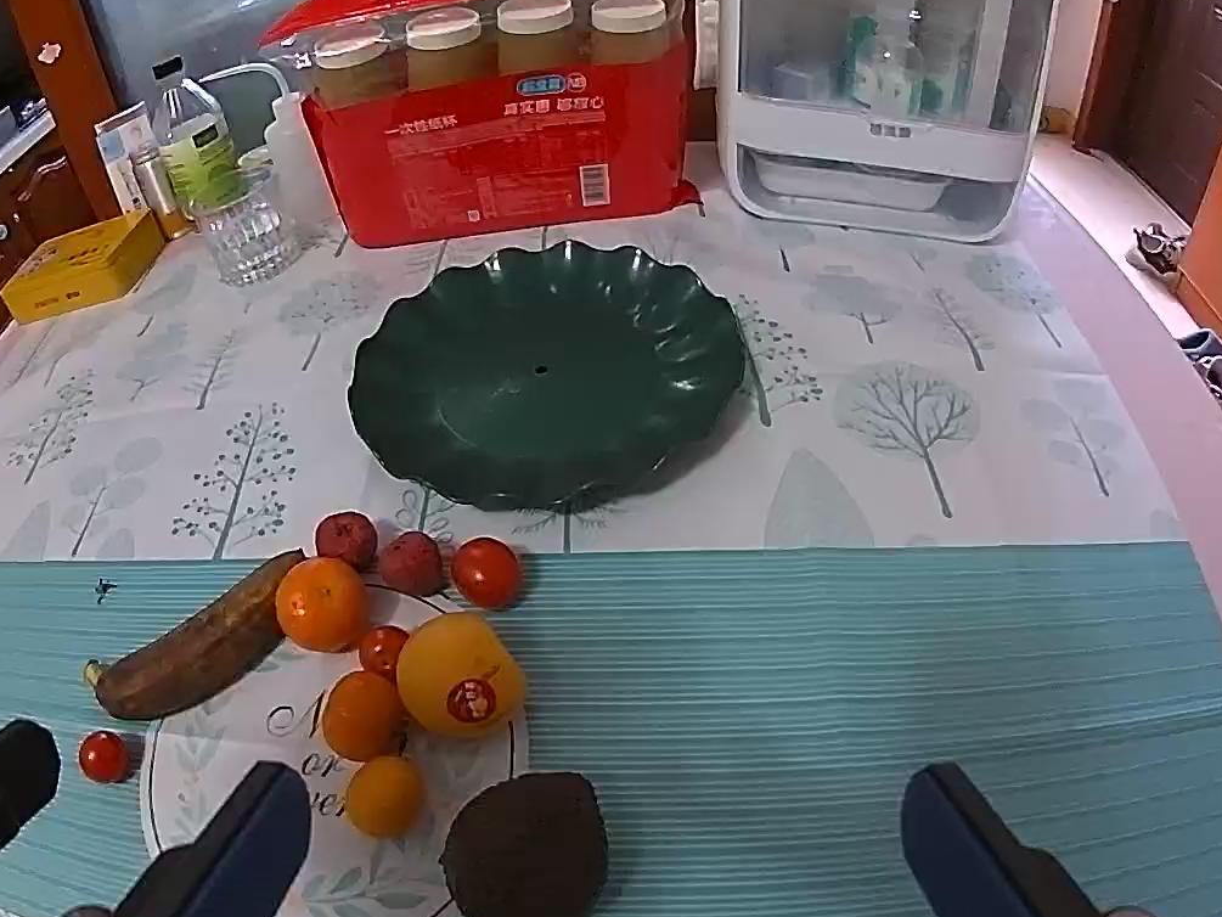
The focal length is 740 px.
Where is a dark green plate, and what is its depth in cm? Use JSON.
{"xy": [539, 380], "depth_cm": 44.7}
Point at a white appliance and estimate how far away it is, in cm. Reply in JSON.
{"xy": [883, 6], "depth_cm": 40.1}
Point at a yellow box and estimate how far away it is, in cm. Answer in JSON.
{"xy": [93, 265], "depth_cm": 55.8}
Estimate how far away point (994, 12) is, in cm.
37.5
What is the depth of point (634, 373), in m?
0.44
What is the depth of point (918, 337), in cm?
46.4
